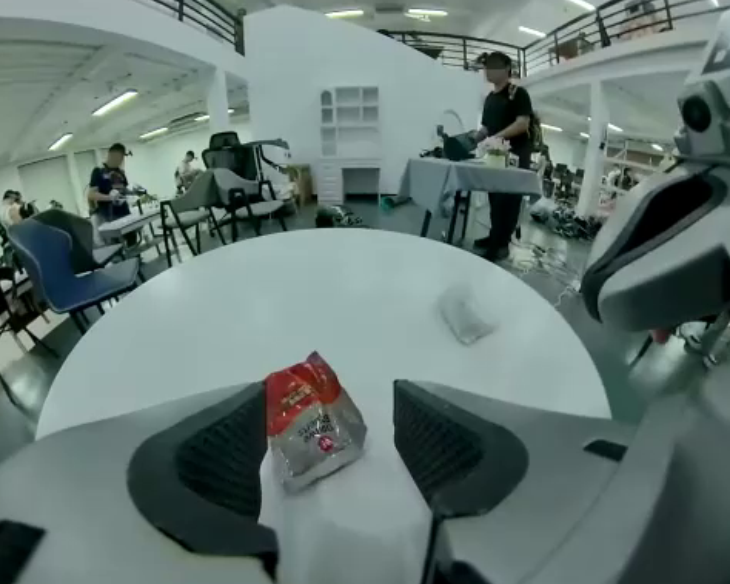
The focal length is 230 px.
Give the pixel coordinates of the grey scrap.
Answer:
(468, 315)

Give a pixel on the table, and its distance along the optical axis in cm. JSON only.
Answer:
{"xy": [347, 288], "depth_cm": 26.7}

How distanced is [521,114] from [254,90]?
13.942 feet

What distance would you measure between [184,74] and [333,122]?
2938 mm

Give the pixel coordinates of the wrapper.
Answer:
(314,419)

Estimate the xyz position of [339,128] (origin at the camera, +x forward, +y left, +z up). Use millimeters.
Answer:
(3404, 371, 2775)

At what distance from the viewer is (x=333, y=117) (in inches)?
128.90

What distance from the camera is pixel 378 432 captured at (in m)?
0.134

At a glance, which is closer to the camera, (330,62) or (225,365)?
(225,365)

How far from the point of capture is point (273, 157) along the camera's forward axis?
9.210 ft

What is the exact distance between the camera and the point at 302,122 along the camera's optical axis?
10.941 feet

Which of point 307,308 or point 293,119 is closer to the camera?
point 307,308

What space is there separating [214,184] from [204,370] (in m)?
1.969

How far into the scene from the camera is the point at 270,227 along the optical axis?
2.730 metres

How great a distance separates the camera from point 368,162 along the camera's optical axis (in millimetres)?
3459

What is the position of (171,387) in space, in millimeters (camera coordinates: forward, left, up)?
(138, 144, -78)

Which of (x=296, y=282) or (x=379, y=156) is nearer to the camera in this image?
(x=296, y=282)

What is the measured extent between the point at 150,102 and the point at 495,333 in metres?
6.180

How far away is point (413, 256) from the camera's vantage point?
1.109 feet

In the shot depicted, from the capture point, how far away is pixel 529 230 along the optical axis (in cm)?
261.5
